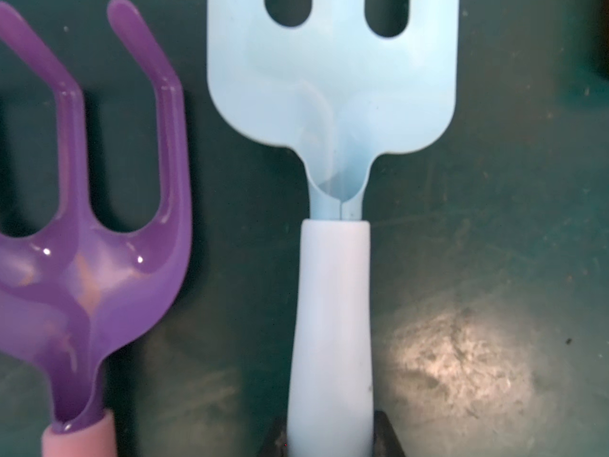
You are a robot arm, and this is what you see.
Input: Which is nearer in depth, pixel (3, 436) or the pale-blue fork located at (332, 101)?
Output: The closer one is the pale-blue fork located at (332, 101).
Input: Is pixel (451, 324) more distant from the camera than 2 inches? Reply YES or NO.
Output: YES
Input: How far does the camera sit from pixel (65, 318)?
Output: That's 10.6 centimetres.
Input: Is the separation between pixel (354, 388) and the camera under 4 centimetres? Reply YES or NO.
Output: NO
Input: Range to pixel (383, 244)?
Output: Around 10.6 centimetres.
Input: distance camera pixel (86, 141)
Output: Roughly 10.8 centimetres.
